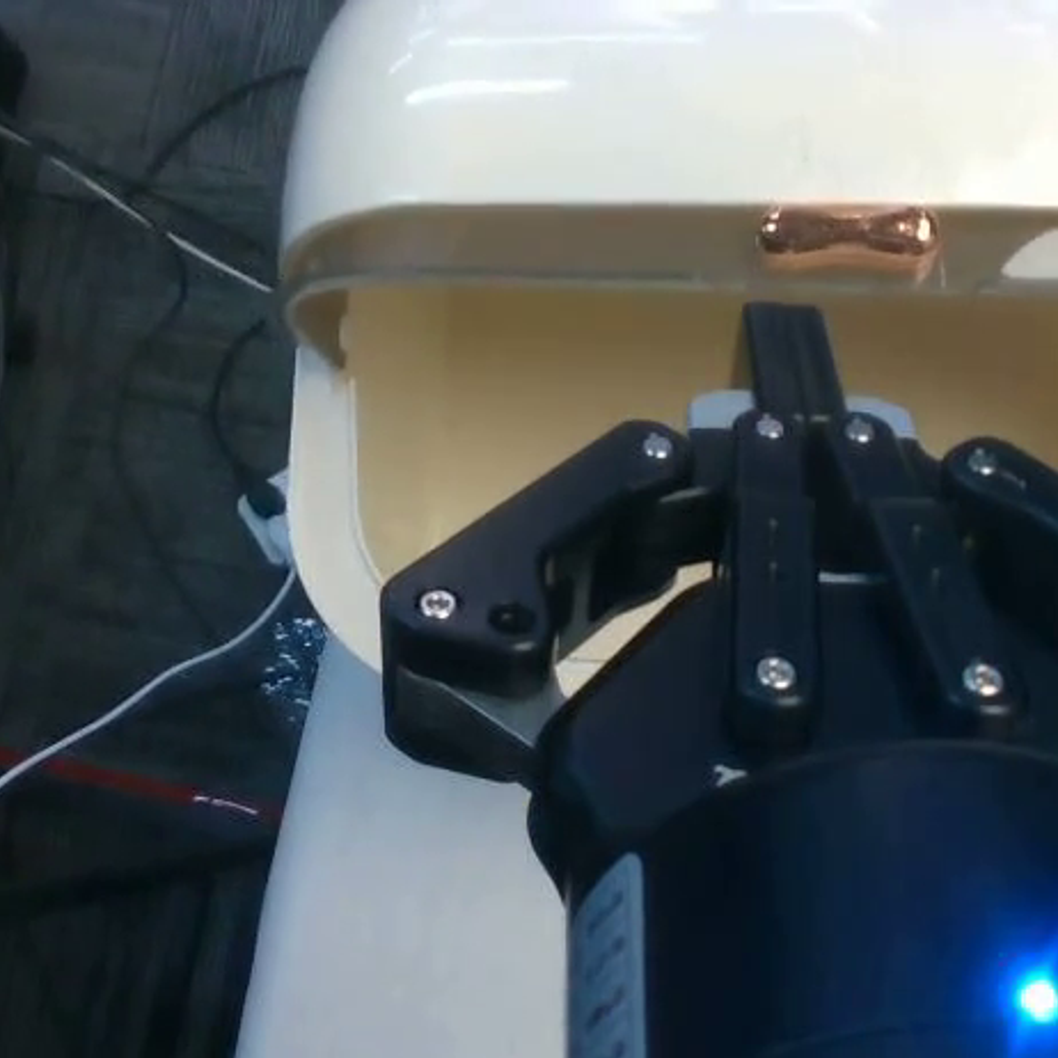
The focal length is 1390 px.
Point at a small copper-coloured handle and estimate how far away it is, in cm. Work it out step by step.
Location: (802, 239)
Edge pixels: (759, 242), (940, 242)
Size in pixels = 940 - 759 = 181 px
True size ~ 4.4 cm
Depth = focal length * true size / size in pixels = 1390 * 4.4 / 181 = 33.8 cm
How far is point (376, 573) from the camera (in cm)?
46.5
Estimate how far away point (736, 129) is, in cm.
34.1
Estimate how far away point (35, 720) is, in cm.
144.0
